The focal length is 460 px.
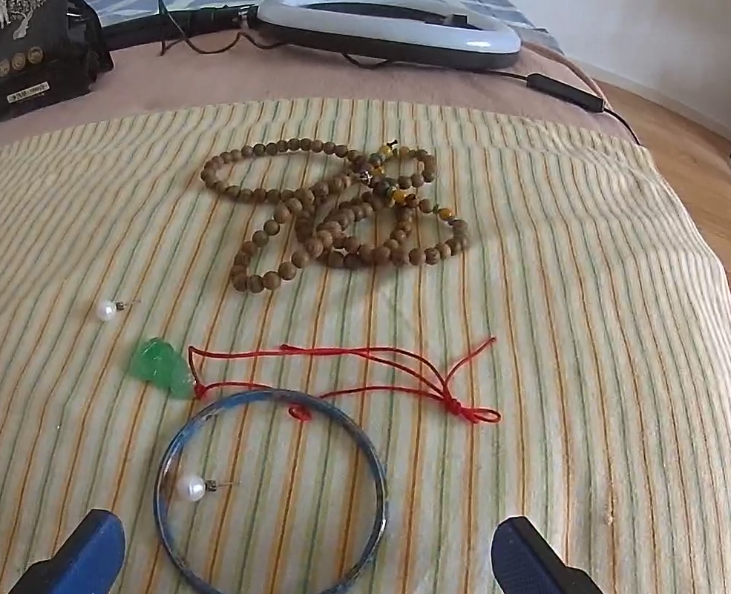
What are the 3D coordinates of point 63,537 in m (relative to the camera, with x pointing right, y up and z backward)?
(-0.093, -0.072, -0.104)

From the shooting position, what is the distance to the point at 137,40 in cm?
39.1

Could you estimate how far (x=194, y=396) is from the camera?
0.140 m

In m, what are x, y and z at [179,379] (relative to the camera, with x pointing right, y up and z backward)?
(-0.062, -0.026, -0.142)

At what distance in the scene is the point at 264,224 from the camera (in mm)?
186

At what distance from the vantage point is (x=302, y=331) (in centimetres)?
15.9

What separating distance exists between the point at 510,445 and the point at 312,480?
0.065 metres

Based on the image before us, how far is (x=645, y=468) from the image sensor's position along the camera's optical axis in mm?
137

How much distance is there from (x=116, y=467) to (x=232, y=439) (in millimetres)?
40

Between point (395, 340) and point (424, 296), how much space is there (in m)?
0.024

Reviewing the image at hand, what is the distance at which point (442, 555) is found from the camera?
0.377 ft

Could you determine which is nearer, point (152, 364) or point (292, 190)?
point (152, 364)

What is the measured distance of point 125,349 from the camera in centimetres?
15.0

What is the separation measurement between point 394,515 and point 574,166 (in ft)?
0.740

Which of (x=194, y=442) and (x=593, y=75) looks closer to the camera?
(x=194, y=442)

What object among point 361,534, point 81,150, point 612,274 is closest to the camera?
point 361,534

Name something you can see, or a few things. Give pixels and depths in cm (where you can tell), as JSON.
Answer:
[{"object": "dark blue bangle", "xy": [271, 499]}, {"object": "red cord", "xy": [453, 406]}, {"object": "pearl earring", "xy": [193, 487], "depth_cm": 11.9}, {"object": "green jade pendant", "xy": [159, 367], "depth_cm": 14.3}]

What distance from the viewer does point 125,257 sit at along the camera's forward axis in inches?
7.01
